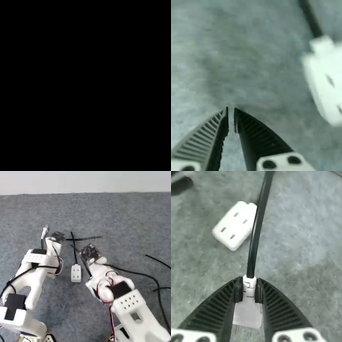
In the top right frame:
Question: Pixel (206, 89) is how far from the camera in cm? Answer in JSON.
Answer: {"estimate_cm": 13.8}

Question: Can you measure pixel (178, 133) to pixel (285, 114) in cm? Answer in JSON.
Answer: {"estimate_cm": 9.8}

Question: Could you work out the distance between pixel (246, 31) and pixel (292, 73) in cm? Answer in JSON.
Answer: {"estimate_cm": 5.0}

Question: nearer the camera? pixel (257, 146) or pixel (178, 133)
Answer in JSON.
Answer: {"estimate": "pixel (257, 146)"}

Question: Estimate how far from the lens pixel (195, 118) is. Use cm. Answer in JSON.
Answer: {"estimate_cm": 14.0}

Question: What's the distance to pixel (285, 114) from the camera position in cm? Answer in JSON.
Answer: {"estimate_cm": 13.8}

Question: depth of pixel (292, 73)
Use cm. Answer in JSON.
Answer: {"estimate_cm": 13.5}

